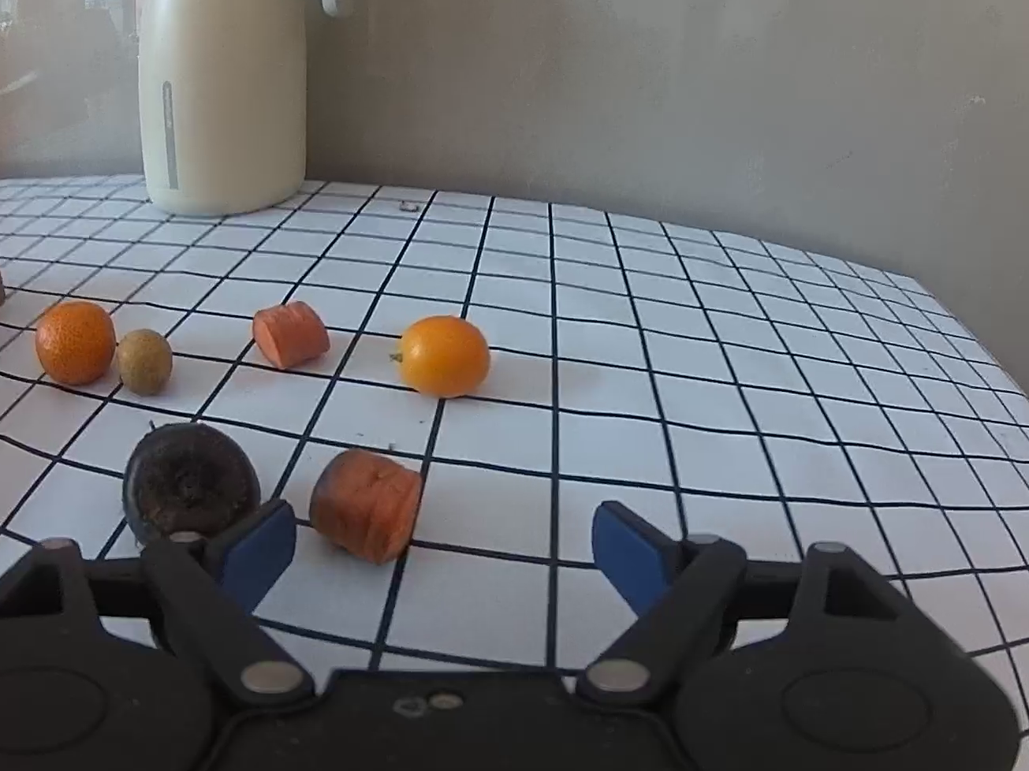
Against the yellow-orange citrus seen at (444,355), in depth from the camera, the dark round fruit seen at (192,483) is closer.
Considering only the image's vertical axis, the way the tangerine seen at (76,341) lies from the cream thermos jug seen at (223,48) is down.
Moving the cream thermos jug seen at (223,48) over to the yellow-orange citrus seen at (444,355) requires a horizontal shift in the frame to the right.
Left/right direction to push the yellow-orange citrus seen at (444,355) to the small green-brown fruit seen at (144,361): left.
